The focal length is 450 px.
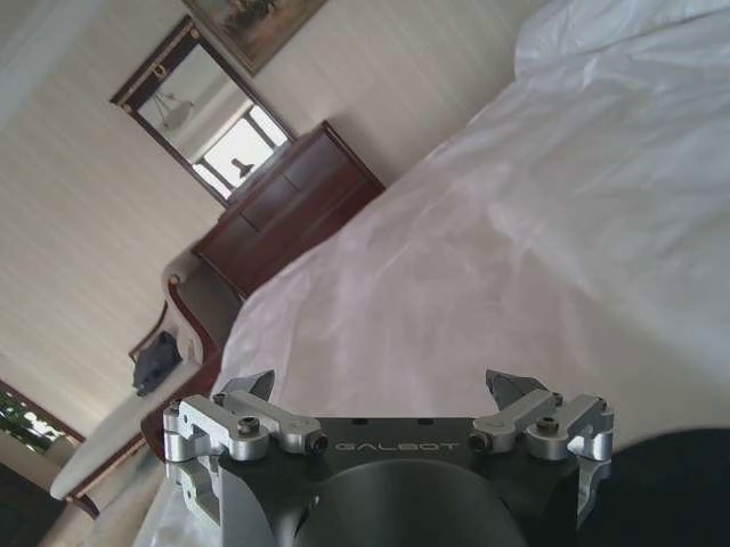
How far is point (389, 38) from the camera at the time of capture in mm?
2879

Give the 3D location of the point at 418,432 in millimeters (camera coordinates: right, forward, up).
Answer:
(17, 133, -46)

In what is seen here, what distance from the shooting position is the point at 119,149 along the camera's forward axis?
300.6cm

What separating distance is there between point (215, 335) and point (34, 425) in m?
2.280

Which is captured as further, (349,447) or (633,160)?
(633,160)

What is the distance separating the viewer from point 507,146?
769mm

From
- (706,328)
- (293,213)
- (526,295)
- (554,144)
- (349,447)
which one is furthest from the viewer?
(293,213)

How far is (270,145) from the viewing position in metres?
3.019

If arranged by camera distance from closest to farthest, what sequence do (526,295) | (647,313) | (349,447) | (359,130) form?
(349,447), (647,313), (526,295), (359,130)

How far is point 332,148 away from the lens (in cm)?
263.3

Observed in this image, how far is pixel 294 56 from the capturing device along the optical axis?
9.466ft

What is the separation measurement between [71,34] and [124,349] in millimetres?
2210

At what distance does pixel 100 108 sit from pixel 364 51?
1.773m

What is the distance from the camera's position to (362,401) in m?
0.496

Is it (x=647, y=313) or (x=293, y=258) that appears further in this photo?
(x=293, y=258)

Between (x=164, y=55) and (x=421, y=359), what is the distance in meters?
3.025

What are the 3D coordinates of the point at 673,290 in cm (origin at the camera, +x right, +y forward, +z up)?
(22.1, 31.3, -0.9)

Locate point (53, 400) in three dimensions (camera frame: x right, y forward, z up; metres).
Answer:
(-2.499, 3.600, -1.003)

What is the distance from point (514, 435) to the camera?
12.6 cm

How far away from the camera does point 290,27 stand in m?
2.820

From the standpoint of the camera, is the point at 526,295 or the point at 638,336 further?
the point at 526,295

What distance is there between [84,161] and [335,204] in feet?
5.854

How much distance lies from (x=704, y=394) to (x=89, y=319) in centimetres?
388.2
